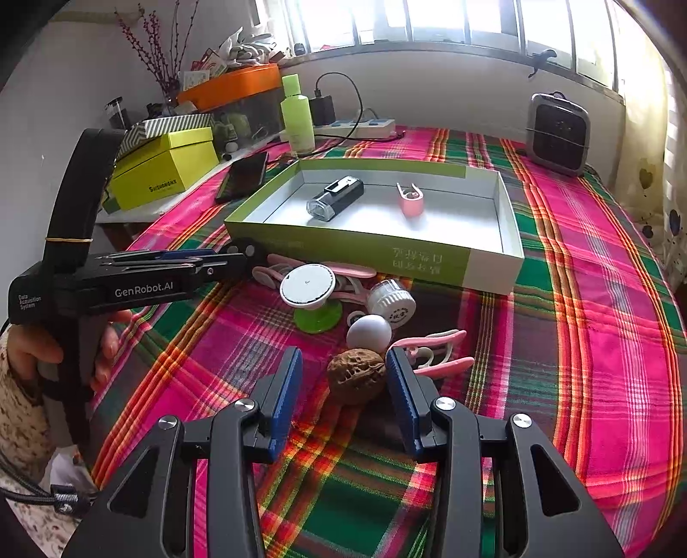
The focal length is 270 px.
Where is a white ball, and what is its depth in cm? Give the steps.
Pixel: (370, 332)
Edge pixels: (349, 329), (391, 336)
Size in the image = sqrt((391 - 349)^2 + (336 - 329)^2) = 43 px
True size: about 2.4 cm
Distance = focal length * true size / size in the image = 270 * 2.4 / 43 = 15.1 cm
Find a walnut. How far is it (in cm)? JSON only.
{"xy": [356, 374], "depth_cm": 12.0}
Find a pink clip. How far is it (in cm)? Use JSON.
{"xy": [411, 196], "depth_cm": 24.6}
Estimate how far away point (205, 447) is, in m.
0.064
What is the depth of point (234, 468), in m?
0.051
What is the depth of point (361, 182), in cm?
26.9
